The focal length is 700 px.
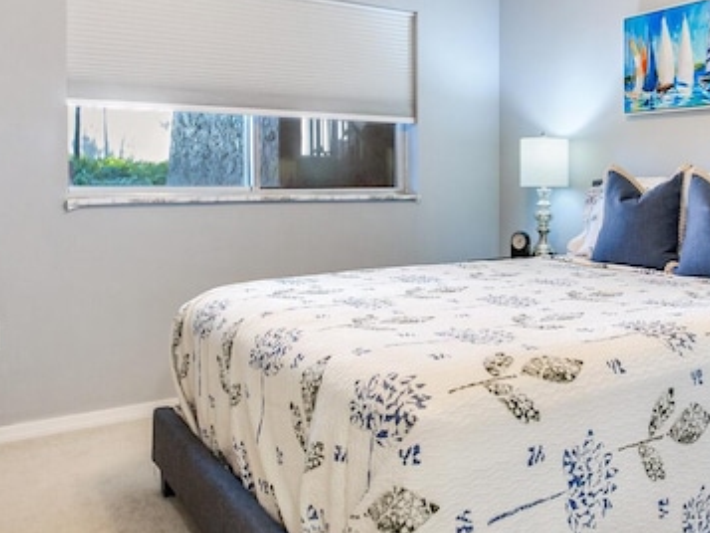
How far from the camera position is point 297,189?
381cm

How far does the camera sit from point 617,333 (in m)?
1.61

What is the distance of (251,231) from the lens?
365 centimetres

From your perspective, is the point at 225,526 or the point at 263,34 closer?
the point at 225,526

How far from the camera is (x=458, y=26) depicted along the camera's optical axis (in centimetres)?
412

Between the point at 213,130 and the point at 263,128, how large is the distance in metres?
0.26

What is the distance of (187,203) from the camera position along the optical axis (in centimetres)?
349

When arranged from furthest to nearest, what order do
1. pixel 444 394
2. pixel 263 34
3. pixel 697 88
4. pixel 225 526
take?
1. pixel 263 34
2. pixel 697 88
3. pixel 225 526
4. pixel 444 394

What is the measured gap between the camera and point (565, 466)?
1.35 metres

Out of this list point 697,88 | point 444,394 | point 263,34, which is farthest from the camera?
point 263,34

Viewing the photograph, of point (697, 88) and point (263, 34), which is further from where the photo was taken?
point (263, 34)

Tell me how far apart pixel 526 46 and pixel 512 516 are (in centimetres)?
338

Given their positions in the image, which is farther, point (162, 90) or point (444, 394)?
point (162, 90)

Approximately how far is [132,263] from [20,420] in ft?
2.61

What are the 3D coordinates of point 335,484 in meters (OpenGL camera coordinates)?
(-0.03, -0.41, -1.40)

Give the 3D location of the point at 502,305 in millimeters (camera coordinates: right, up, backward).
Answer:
(440, -113, -2062)

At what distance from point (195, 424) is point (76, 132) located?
1722 mm

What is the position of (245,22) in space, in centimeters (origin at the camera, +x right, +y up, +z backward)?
(-55, 125, -353)

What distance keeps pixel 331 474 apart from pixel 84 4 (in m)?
2.64

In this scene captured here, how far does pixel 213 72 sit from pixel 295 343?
221cm

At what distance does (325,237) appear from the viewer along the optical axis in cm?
383

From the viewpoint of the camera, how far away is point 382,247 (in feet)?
13.1

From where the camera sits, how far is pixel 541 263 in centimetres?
311
